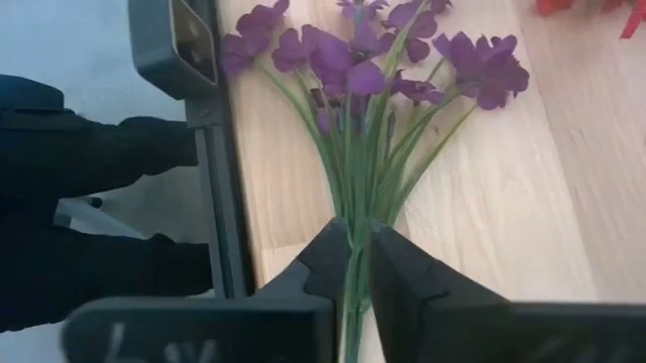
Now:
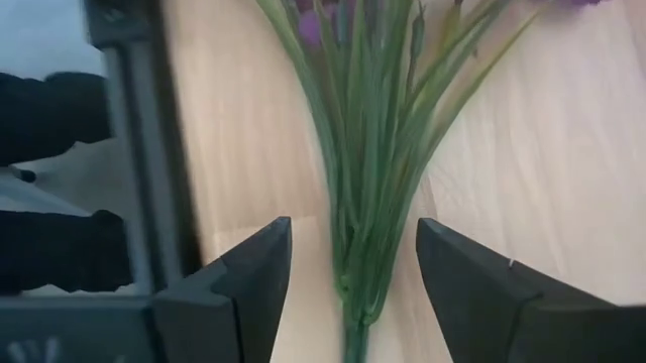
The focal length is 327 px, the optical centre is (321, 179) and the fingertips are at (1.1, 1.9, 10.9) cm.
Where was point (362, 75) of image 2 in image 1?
[353, 152]
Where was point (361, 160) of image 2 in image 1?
[353, 204]
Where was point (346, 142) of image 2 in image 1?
[348, 190]
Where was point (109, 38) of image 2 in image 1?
[200, 125]
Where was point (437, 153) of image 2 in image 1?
[410, 198]
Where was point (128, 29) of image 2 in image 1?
[210, 118]
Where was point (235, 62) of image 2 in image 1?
[277, 139]
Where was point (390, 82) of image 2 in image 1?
[372, 154]
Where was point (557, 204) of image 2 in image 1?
[495, 231]
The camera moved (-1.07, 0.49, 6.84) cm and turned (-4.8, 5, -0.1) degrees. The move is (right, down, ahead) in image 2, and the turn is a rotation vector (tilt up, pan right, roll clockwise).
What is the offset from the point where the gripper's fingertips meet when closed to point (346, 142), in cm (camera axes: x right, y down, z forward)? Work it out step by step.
Match in image 1: (348, 190)
Lens distortion: small
With the camera's turn undone = (348, 190) rotated by (4.8, -5, 0.1) degrees = (319, 163)
Shift in x = 319 − 346 = -27 px
Pixels from centre = 319 − 321 = -2 px
Depth = (focal length × move right − pixels from centre × move ahead) ÷ shift = (327 × (-1.07) − (-2) × 6.84) ÷ (-27) = (-349.89 − (-13.68)) ÷ (-27) = -336.21 ÷ (-27) = 12.5 cm
Right of the camera = (x − centre x) × depth ÷ focal length = (346 − 321) × 12.5 ÷ 327 = 1.0 cm
Down from the camera = (y − centre y) × depth ÷ focal length = (142 − 179) × 12.5 ÷ 327 = -1.4 cm
Offset = (right, down, depth) − fingertips = (1.0, -1.4, 12.5) − (1.1, 1.9, 10.9) = (-0.1, -3.3, 1.6) cm
If I closed now, would that point be between the fingertips? no
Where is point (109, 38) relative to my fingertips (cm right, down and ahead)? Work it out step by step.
Match in image 1: (200, 125)
Lens distortion: small
With the camera's turn undone = (200, 125) rotated by (4.8, -5, 0.1) degrees = (164, 94)
Shift in y = 94 − 38 = 56 px
Pixels from centre = 94 − 179 = -85 px
Depth = (focal length × move down − pixels from centre × move ahead) ÷ shift = (327 × 0.49 − (-85) × 6.84) ÷ 56 = (160.23 − (-581.4)) ÷ 56 = 741.63 ÷ 56 = 13.2 cm
Right of the camera ≈ -8.7 cm
Down from the camera ≈ -5.8 cm
Offset = (right, down, depth) − fingertips = (-8.7, -5.8, 13.2) − (1.1, 1.9, 10.9) = (-9.8, -7.7, 2.3) cm
If I closed now, would that point be between the fingertips? no
